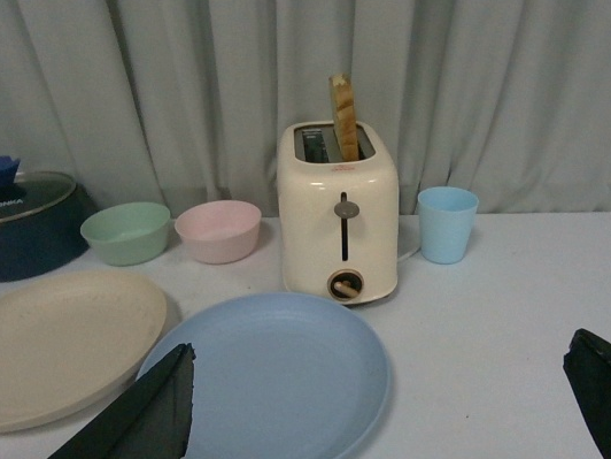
Question: How far into the scene is pixel <408, 246>, counting from the camera? Tell me briefly.
Answer: 24.9 in or so.

Question: For this image, is the camera closer to pixel <547, 293> or not, when compared with pixel <513, 387>? Answer yes or no.
Answer: no

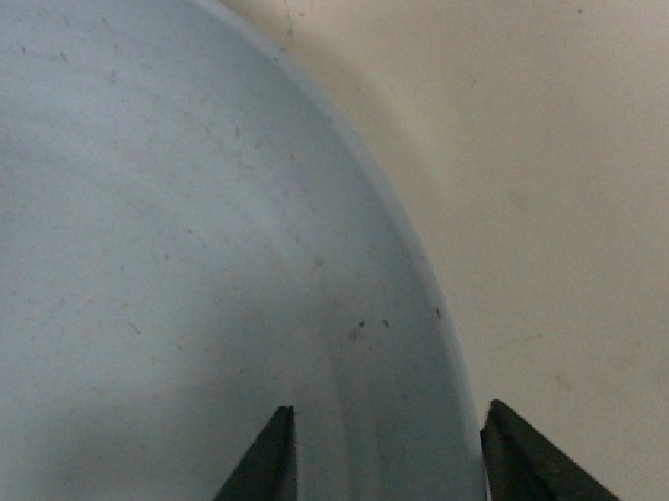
Question: How far into the scene is pixel <464, 418>, counting from the camera? Tell me briefly.
Answer: 3.9 in or so.

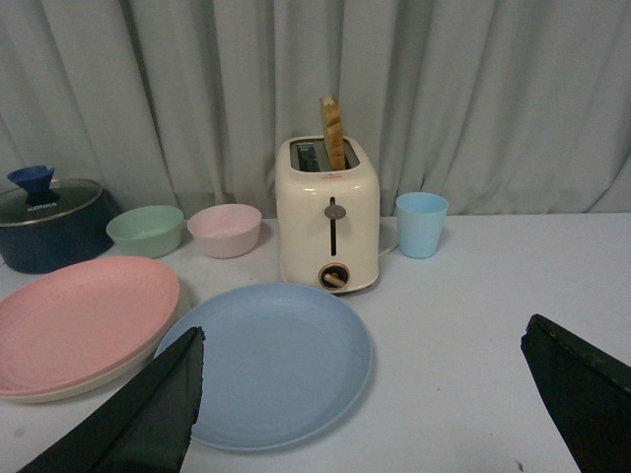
Question: How far into the scene is pixel <116, 303>, counting from the camera? Tell me briefly.
Answer: 20.2 in or so.

